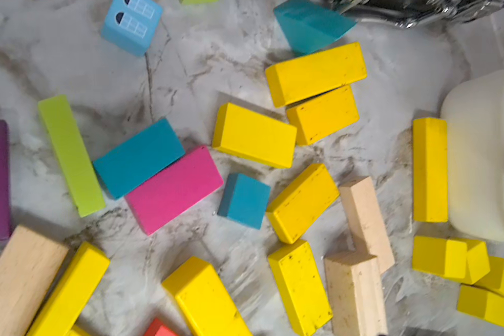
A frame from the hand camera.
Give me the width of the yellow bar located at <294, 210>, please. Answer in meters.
The yellow bar located at <294, 210>: about 0.033 meters.

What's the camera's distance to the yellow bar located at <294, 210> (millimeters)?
Somewhere near 254 millimeters.

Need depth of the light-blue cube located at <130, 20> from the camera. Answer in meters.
The depth is 0.206 meters.

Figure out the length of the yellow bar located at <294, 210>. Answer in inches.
2.4 inches.

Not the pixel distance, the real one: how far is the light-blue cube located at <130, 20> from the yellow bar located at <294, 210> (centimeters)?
roughly 16.5 centimeters

